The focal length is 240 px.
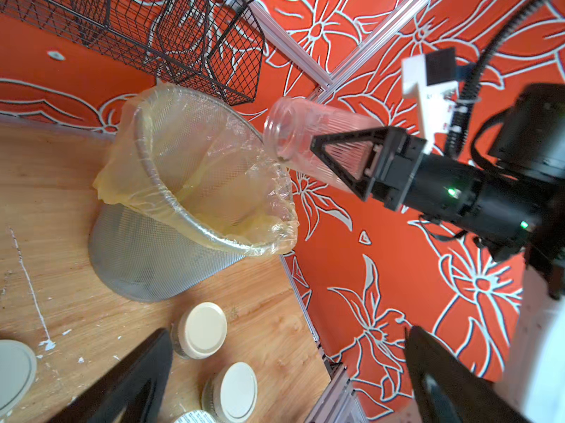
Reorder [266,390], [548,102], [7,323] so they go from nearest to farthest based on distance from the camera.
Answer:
[548,102] < [7,323] < [266,390]

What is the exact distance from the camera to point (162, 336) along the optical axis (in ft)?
0.305

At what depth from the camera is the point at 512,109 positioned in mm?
209

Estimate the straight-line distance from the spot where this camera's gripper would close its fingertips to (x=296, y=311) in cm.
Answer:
67.4

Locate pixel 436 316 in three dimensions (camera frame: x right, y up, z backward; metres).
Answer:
(0.398, -0.252, -0.612)

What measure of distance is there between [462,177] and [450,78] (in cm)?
9.5

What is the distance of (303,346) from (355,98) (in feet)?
2.283

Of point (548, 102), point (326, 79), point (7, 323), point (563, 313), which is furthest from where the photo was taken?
point (326, 79)

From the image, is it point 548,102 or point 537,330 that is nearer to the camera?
point 548,102

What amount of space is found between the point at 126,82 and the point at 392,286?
794 millimetres

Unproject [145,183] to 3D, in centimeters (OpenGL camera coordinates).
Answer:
(-14.1, 2.7, -24.6)

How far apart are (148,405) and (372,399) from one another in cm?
84.3

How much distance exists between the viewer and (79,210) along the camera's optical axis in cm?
43.4

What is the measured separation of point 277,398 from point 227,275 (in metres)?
0.281

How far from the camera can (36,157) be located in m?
0.423

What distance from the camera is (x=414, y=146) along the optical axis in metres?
0.211

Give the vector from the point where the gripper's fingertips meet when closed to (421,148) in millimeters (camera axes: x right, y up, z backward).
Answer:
(124, 101, -114)

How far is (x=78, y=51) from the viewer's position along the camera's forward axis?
0.401 metres

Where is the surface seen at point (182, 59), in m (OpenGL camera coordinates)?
(-0.194, 0.279, -0.460)

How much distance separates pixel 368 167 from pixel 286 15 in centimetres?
44.2

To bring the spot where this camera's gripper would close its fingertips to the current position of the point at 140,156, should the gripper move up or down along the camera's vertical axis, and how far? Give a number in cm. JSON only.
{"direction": "up", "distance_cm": 10.2}

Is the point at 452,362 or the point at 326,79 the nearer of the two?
the point at 452,362

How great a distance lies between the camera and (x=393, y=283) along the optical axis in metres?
0.669

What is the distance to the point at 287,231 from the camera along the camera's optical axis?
1.204 feet

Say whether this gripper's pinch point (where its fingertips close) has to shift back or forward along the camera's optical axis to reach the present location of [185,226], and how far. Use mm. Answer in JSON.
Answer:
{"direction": "forward", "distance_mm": 163}

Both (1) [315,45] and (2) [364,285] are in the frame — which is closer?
(1) [315,45]

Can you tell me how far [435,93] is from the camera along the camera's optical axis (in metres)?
0.237
